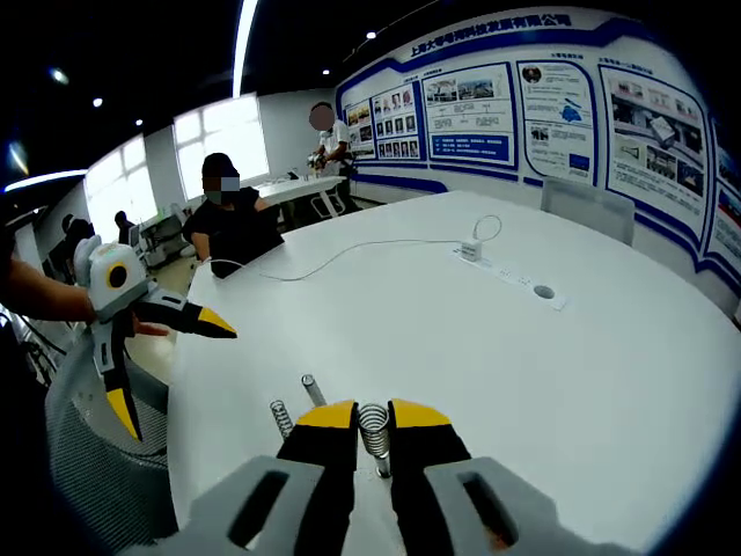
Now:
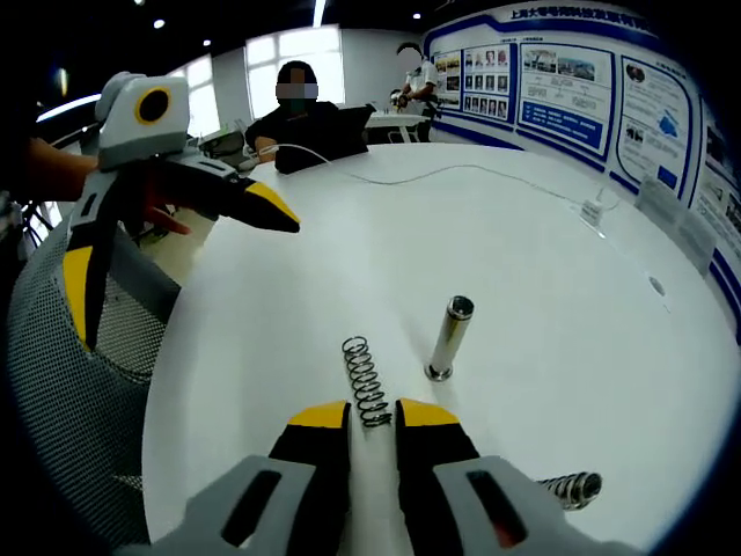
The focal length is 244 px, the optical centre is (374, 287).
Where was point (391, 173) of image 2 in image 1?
[301, 266]
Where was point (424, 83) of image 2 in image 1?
[337, 143]
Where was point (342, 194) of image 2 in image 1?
[264, 296]
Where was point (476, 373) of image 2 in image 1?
hidden
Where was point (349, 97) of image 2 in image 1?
[271, 165]
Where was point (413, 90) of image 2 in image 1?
[328, 152]
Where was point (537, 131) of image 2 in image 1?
[449, 161]
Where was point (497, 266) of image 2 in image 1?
[369, 336]
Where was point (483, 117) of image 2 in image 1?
[398, 161]
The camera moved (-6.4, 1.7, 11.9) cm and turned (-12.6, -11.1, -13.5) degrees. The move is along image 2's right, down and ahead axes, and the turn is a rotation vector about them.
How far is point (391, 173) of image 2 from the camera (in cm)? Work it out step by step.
Match in image 1: (301, 266)
Lens distortion: too large to triangulate
Depth: about 40.3 cm
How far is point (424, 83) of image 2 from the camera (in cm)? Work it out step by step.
Match in image 1: (337, 143)
Lens distortion: too large to triangulate
Depth: about 173.9 cm
